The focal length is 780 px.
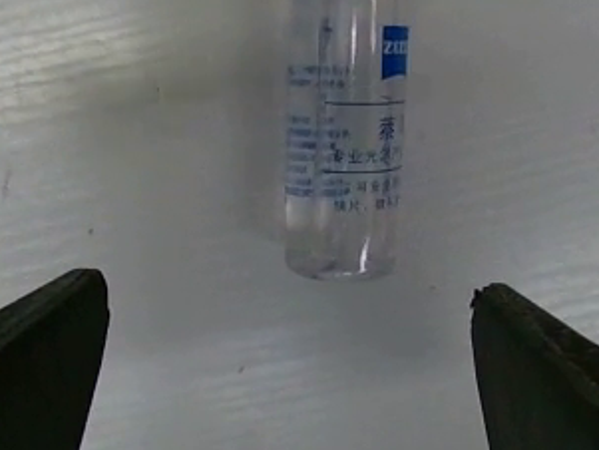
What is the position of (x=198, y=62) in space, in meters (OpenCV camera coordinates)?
(-0.028, -0.045, 0.217)

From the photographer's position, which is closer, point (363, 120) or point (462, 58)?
point (363, 120)

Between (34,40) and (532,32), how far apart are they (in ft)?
0.46

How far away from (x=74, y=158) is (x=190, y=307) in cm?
5.5

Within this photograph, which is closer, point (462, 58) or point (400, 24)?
point (400, 24)

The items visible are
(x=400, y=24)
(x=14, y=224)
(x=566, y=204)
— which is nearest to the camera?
(x=400, y=24)

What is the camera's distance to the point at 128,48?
0.702ft

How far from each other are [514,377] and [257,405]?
0.460 feet

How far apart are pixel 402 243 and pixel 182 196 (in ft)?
0.22

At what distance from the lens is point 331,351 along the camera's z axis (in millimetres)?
244

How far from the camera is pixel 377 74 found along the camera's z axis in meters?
0.20

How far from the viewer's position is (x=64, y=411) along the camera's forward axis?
130mm

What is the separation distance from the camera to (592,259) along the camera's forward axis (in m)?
0.25

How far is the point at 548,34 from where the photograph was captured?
0.750 feet

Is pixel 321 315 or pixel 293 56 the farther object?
pixel 321 315

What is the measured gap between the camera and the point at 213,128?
22.2 centimetres

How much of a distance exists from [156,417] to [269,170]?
0.275ft

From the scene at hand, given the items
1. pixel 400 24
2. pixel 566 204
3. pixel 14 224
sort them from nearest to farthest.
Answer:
1. pixel 400 24
2. pixel 14 224
3. pixel 566 204

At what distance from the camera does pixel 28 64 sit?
0.694ft

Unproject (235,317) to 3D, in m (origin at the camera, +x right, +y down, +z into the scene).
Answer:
(-0.019, 0.028, 0.237)

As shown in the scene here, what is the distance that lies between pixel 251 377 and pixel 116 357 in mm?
41

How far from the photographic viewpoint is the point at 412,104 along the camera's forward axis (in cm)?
22.9

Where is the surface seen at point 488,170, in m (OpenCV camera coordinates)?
(0.058, -0.017, 0.237)
